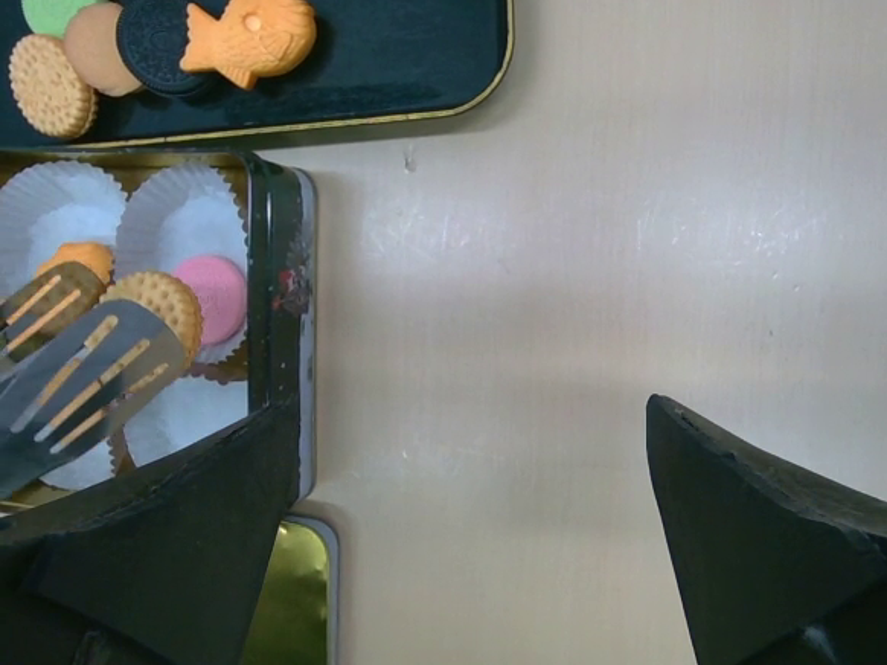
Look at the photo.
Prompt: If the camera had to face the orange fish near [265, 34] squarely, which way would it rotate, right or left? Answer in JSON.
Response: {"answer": "left"}

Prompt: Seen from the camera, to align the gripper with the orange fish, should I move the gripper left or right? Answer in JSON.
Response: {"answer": "left"}

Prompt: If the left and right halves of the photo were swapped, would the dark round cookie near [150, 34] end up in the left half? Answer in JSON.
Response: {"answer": "no"}

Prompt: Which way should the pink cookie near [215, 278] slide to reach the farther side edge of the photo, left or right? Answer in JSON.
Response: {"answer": "right"}

